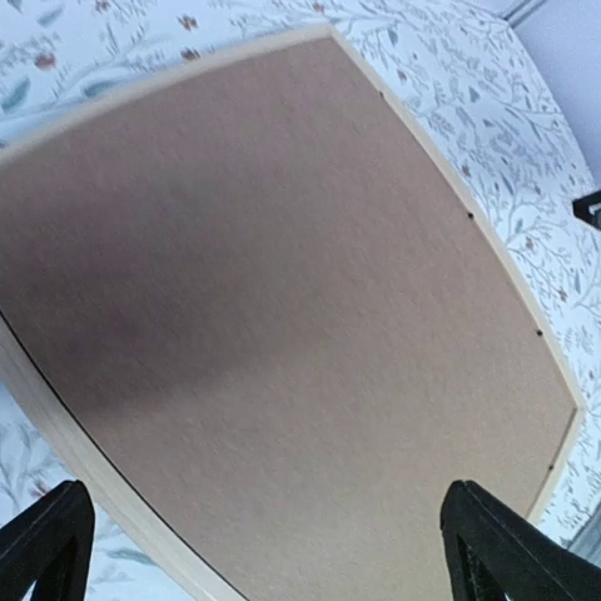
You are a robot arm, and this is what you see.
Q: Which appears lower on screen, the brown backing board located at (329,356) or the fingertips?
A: the fingertips
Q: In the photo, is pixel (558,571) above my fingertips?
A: no
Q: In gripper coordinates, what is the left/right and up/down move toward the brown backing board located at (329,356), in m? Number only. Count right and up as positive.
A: 0.035, -0.047
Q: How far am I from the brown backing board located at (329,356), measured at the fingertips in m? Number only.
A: 0.150
